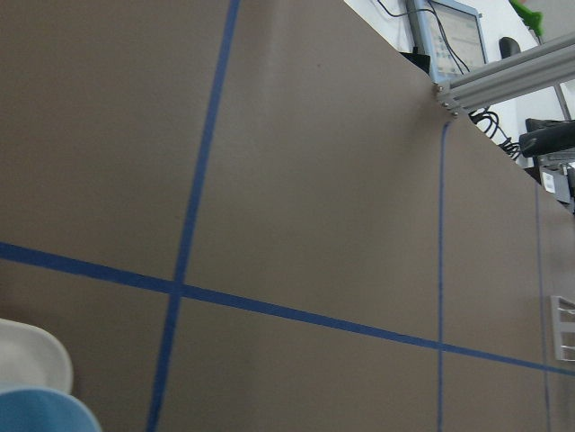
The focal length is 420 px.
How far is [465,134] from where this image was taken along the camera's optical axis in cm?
72.2

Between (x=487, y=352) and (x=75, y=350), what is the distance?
2.014 ft

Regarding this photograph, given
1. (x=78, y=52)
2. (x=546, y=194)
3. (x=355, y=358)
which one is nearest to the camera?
(x=78, y=52)

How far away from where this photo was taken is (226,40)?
400mm

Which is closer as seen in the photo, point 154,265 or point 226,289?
point 154,265

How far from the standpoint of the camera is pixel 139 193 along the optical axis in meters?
0.324

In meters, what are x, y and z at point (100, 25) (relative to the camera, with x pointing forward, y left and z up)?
(0.320, 0.144, 0.148)

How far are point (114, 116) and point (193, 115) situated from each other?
2.73 inches

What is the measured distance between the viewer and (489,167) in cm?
77.1

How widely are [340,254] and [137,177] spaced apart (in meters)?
0.239

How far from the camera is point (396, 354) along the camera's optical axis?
1.674 ft

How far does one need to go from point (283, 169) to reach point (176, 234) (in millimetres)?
138

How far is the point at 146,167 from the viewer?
331 mm

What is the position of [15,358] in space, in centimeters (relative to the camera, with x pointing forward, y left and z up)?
(25.0, 16.4, -8.4)

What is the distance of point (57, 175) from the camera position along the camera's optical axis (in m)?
0.286

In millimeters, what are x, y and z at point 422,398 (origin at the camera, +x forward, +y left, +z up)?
(532, -172, -229)

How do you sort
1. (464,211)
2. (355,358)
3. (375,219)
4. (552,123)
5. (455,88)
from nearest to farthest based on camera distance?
(355,358) → (375,219) → (455,88) → (464,211) → (552,123)

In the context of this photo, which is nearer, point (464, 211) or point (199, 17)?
point (199, 17)

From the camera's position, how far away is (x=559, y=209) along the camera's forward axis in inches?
39.91

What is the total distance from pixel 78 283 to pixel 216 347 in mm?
122

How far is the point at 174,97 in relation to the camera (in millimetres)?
355

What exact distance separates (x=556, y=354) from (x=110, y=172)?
93.7 cm

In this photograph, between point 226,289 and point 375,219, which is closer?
point 226,289
